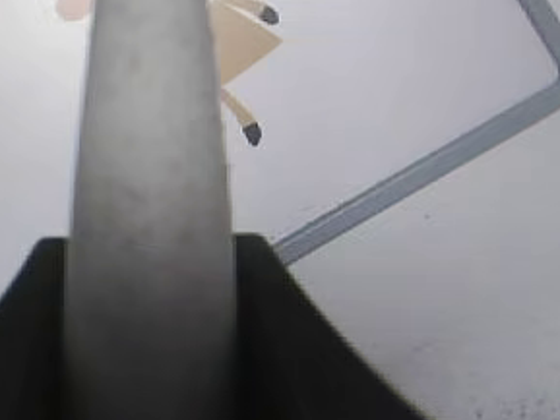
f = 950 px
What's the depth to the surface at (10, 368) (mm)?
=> It's about 86 mm away.
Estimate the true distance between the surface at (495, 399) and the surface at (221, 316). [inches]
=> Approximately 9.9 in.
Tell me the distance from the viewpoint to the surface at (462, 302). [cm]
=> Depth: 32.4 cm.
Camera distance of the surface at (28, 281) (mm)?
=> I'd estimate 102 mm.
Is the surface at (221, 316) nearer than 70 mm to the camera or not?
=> no
